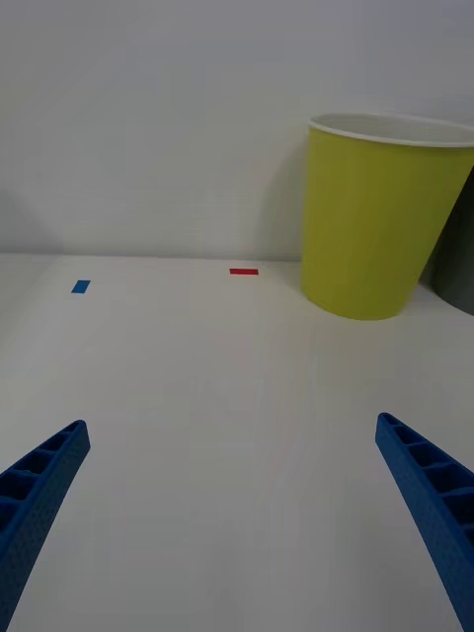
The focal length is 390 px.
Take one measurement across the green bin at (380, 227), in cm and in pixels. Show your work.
True size ≈ 27.2 cm
Opposite edges: (380, 319), (393, 116)
Apparent size = √((393 - 380)² + (319 - 116)²) = 203 px
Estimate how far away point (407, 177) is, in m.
0.389
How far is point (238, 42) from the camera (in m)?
0.488
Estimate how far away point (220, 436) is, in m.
0.344
